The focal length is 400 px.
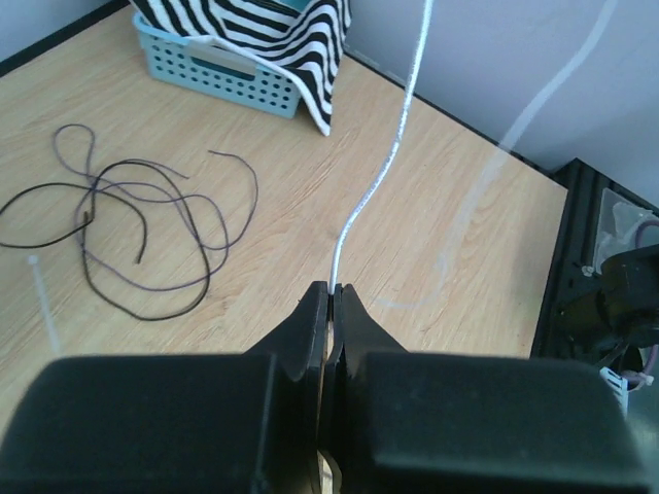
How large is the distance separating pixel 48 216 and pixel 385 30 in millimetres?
562

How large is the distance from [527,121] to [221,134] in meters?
0.499

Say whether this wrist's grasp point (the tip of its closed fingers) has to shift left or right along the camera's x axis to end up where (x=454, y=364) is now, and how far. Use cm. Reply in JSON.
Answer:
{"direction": "right", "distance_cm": 1.7}

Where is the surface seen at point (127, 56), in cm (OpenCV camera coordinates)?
(-26.5, -25.1, 52.2)

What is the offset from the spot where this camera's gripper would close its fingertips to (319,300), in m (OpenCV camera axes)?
(0.003, -0.002, -0.029)

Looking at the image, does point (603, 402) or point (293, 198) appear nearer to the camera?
point (603, 402)

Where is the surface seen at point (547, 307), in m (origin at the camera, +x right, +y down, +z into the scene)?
(0.281, 0.077, 0.518)

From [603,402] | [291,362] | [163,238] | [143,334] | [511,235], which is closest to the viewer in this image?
[603,402]

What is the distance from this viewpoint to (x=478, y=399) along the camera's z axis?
0.032 m

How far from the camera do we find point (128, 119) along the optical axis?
481mm

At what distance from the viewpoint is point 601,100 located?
0.594 metres

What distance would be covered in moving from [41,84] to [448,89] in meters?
0.590

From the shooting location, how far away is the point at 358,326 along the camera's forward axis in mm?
98

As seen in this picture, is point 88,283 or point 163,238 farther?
point 163,238

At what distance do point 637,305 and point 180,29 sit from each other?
1.965 feet

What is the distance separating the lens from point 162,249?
0.421m

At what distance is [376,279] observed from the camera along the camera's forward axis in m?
0.472

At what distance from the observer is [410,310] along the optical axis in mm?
465

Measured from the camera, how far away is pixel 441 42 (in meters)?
0.637

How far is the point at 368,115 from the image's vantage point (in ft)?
1.946

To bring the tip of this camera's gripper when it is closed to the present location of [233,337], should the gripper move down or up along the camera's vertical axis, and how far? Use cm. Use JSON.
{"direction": "down", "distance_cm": 7.1}

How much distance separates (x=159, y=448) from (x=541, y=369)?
3.1cm

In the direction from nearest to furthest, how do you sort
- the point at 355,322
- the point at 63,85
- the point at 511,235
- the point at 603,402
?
the point at 603,402 → the point at 355,322 → the point at 63,85 → the point at 511,235

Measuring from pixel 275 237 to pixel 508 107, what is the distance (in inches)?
18.45

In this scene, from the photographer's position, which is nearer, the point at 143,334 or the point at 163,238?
the point at 143,334

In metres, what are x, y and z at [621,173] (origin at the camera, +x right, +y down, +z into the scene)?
(0.485, -0.124, 0.664)

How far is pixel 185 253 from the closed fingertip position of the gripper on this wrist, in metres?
0.312
